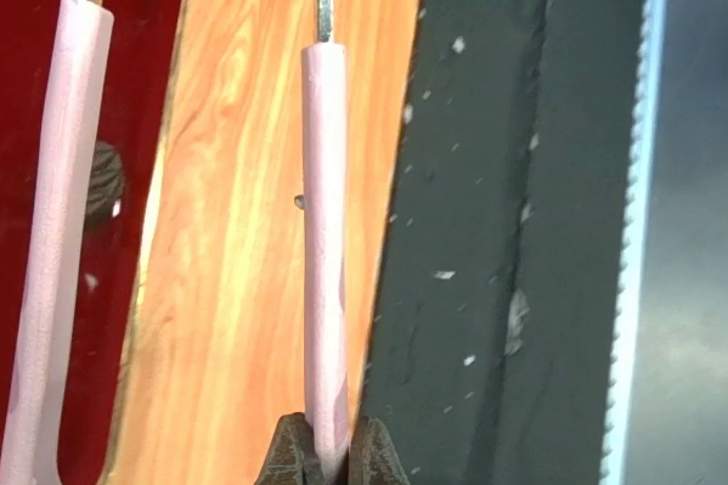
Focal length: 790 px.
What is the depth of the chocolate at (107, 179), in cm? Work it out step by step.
Real size ≈ 2.8 cm
Edge pixels: (100, 224), (113, 146)
Apparent size = √((113 - 100)² + (224 - 146)²) = 79 px
Distance = focal length × real size / apparent size = 790 × 2.8 / 79 = 28.0 cm
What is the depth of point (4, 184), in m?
0.282
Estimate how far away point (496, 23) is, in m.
0.362
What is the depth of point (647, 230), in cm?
37.6
